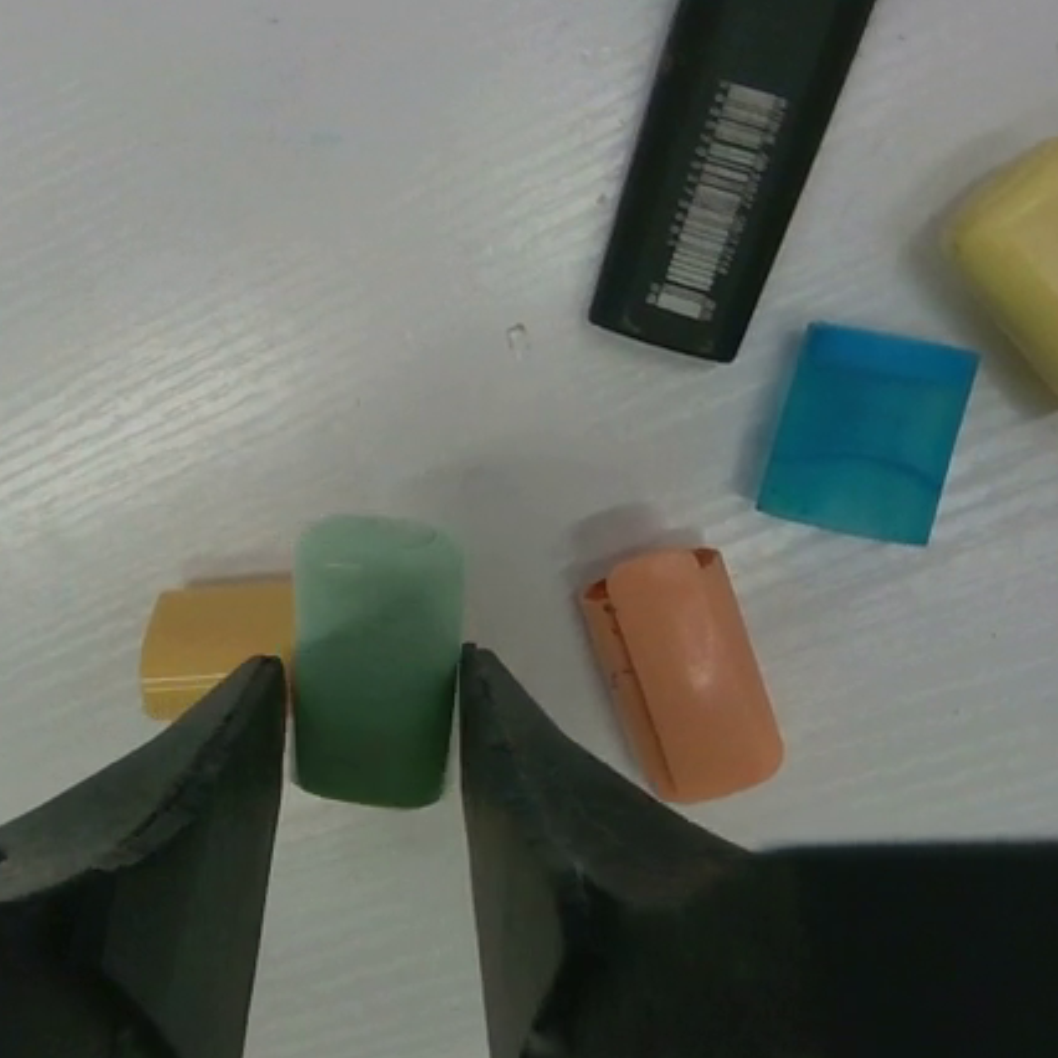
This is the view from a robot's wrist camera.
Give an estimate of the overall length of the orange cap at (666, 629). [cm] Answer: I'd put the orange cap at (666, 629) at 4.1 cm.
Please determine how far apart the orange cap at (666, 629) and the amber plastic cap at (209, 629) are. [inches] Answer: Roughly 2.9 in.
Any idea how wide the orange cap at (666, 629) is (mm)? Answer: Approximately 23 mm.
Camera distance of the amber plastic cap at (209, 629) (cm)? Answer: Estimated at 16.3 cm.
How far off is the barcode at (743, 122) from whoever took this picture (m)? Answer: About 0.140 m.
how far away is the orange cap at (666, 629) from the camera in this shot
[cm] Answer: Depth: 15.3 cm.
